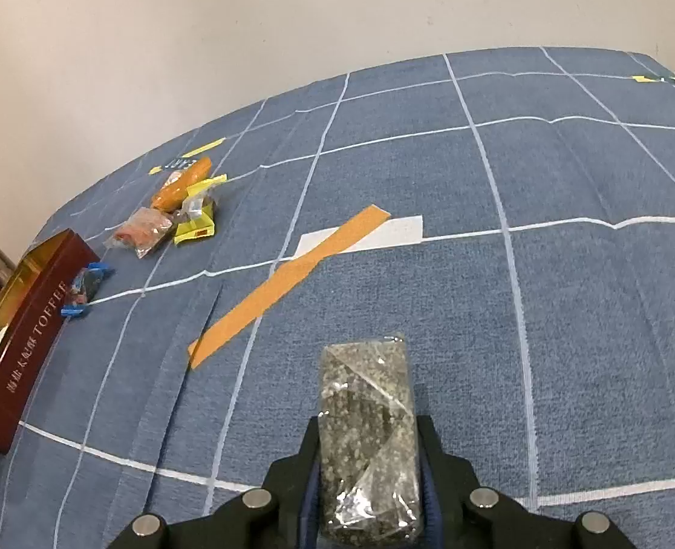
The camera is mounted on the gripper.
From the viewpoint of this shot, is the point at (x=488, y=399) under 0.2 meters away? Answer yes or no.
Yes.
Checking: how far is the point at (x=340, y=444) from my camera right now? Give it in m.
0.092 meters.
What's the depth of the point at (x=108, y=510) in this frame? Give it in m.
0.138 meters.
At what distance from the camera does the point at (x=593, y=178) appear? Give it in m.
0.178 meters.
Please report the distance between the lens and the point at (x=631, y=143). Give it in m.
0.191 meters.
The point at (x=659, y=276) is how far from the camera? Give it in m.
0.122 meters.
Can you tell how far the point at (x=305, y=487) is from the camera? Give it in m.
0.077 meters.
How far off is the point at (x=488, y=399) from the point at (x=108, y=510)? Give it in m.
0.194 meters.
